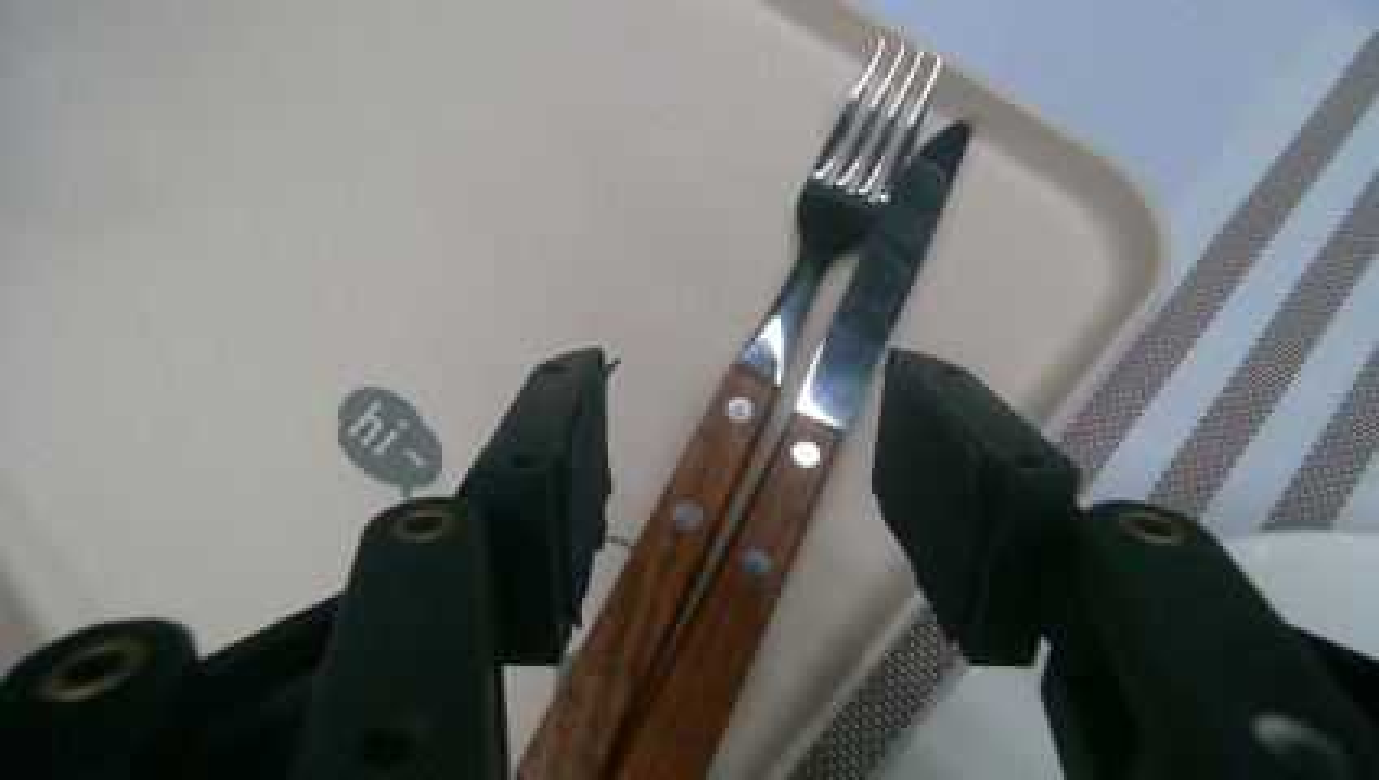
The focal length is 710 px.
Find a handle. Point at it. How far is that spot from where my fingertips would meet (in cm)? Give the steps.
Where the fingertips would meet: pixel (744, 431), depth ≈ 11.2 cm
Handle: pixel (587, 726), depth ≈ 13.3 cm
Forward = object depth − fingertip depth = 13.3 − 11.2 = 2.1 cm
Right of the fingertips ≈ -2.8 cm
Down from the fingertips ≈ 5.7 cm
Total distance = √(forward² + right² + down²) = √(2.1² + (-2.8)² + 5.7²) = 6.7 cm
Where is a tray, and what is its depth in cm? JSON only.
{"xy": [362, 196], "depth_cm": 19.8}
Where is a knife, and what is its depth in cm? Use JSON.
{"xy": [681, 723], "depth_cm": 13.3}
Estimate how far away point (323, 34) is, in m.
0.224
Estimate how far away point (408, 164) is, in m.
0.202
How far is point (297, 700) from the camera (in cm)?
6.2
